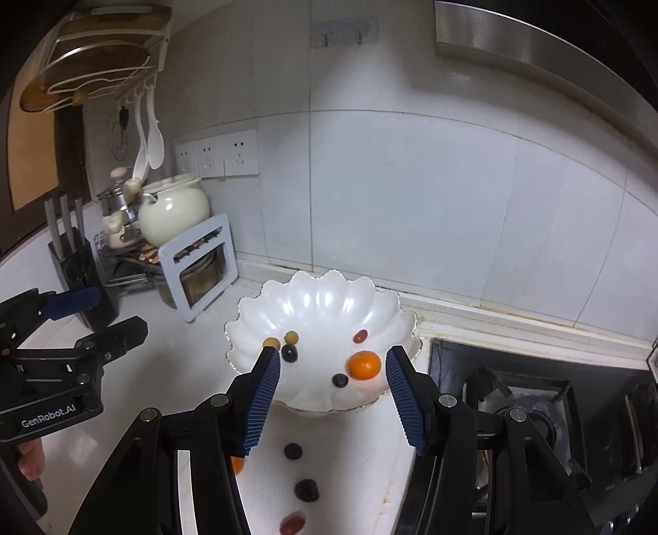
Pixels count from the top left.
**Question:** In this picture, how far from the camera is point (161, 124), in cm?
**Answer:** 44.2

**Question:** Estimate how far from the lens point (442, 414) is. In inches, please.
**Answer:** 2.7

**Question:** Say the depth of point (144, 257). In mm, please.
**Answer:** 406

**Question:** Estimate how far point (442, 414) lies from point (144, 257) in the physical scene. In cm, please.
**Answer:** 54.2

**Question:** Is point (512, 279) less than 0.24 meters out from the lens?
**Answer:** no

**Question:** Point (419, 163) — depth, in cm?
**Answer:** 34.0

